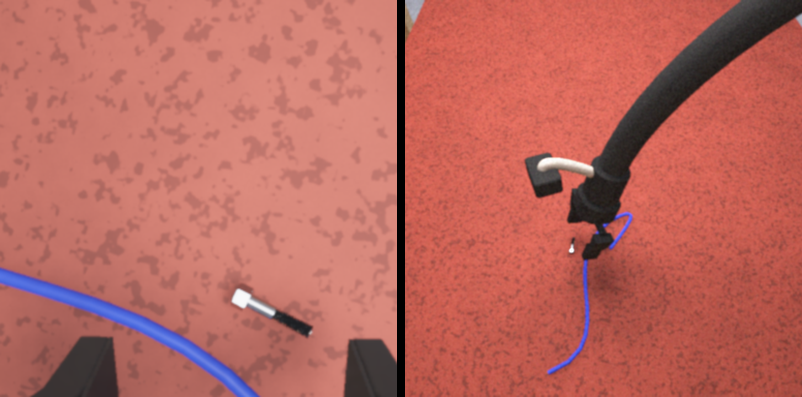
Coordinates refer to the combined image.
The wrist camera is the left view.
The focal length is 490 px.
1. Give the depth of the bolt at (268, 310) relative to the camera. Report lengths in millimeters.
161 mm.
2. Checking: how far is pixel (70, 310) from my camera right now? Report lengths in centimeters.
18.1 cm.
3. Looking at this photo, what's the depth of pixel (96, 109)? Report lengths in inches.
7.3 in.
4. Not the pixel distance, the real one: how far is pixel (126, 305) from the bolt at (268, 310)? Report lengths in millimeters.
52 mm.
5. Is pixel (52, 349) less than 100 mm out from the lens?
Nope.
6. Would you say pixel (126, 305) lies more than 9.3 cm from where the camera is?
Yep.
